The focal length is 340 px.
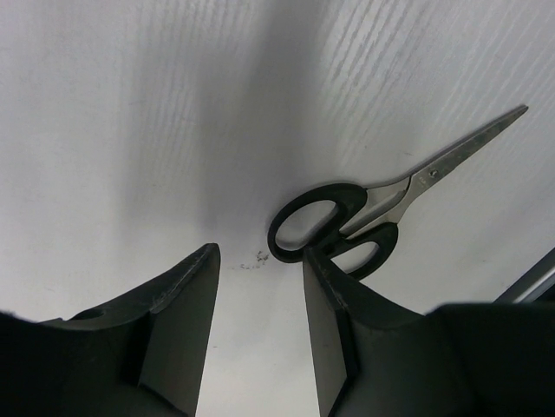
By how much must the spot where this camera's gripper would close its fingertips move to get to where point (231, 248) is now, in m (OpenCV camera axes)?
(-0.015, 0.000, 0.019)

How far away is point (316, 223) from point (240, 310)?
7.5cm

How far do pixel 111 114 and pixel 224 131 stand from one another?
4.3 centimetres

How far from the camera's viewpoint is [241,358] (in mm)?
226

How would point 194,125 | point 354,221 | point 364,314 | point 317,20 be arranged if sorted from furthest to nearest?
point 354,221, point 194,125, point 317,20, point 364,314

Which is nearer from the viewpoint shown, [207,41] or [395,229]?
[207,41]

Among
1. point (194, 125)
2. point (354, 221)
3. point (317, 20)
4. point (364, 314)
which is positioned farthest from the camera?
point (354, 221)

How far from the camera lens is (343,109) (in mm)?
127

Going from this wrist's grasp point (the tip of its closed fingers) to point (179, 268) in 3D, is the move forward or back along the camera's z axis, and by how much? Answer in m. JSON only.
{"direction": "back", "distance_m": 0.036}

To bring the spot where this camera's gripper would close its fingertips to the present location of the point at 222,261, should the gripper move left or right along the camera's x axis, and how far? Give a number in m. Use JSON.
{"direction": "left", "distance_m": 0.021}

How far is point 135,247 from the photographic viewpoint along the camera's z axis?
6.60 inches

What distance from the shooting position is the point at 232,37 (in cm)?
11.3

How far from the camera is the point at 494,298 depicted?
191mm

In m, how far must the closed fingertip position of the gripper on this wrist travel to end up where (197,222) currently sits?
0.034

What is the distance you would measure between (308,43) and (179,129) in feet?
0.188

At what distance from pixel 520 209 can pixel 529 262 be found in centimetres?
3.9

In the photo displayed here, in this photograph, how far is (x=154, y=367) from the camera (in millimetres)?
74

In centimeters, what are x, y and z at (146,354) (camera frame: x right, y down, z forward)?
(-2.6, 2.8, 6.9)

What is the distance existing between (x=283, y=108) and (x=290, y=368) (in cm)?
18.2

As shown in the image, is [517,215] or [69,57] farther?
[517,215]

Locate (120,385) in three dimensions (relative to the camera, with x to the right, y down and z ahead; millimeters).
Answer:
(-28, 31, 62)

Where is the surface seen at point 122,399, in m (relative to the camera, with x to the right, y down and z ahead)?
(-0.029, 0.035, 0.064)

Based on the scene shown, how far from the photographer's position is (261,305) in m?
0.193

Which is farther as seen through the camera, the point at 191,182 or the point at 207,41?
the point at 191,182

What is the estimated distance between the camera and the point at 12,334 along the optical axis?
39mm

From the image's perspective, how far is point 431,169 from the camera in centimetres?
14.0

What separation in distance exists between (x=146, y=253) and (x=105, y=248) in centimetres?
2.1
